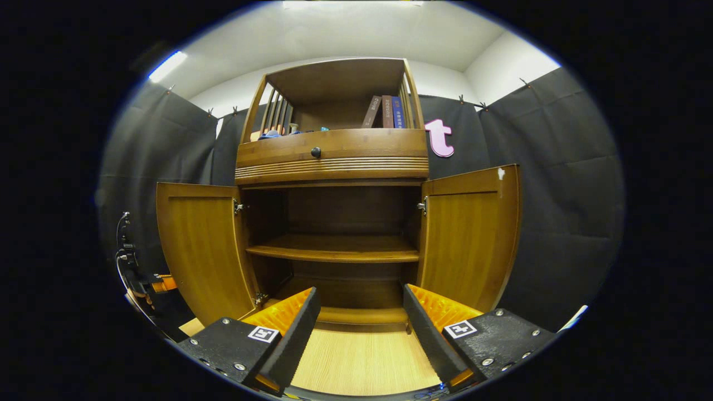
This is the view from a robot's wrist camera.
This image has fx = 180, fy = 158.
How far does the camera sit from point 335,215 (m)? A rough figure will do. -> Depth: 0.85 m.
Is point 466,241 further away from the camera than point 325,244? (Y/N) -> N.
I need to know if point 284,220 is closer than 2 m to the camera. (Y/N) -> Y.
